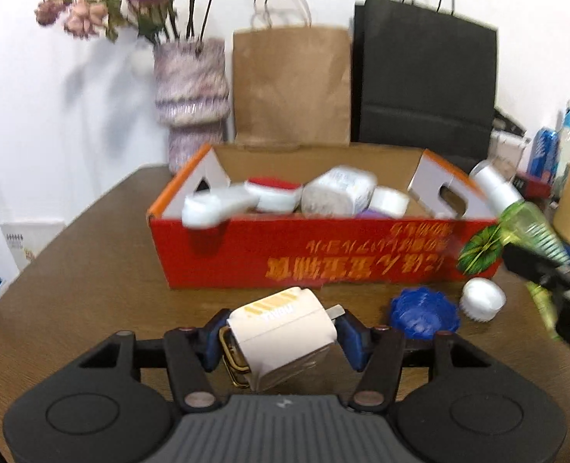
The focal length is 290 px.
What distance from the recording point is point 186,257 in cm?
21.2

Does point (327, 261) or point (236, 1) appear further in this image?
point (236, 1)

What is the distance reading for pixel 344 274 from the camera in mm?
228

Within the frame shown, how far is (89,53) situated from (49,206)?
465 millimetres

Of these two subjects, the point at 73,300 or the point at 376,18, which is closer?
the point at 73,300

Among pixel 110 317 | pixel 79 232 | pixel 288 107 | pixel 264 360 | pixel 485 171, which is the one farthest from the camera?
pixel 288 107

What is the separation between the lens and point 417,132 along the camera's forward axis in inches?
16.59

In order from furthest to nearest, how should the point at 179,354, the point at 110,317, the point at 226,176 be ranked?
the point at 226,176 → the point at 110,317 → the point at 179,354

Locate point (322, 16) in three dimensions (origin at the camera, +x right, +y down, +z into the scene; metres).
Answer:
(0.069, -0.402, 0.426)

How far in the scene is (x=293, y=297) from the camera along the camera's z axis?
12.9cm

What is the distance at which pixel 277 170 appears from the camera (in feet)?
1.36

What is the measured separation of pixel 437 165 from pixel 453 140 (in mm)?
114

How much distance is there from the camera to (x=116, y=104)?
51.8 cm

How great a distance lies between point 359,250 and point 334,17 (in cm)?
46.7

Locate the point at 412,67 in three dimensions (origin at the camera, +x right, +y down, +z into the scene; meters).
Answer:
(0.202, -0.263, 0.373)

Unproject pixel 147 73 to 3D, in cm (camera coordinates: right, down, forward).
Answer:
(-28.5, -33.3, 48.7)

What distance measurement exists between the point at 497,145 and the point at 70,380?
24.52 inches

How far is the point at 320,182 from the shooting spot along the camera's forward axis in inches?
13.05

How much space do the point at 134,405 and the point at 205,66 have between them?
461mm

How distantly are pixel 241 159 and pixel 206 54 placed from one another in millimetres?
188

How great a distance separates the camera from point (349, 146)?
0.40 meters

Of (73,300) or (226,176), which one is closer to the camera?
(73,300)

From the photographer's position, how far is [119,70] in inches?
18.86
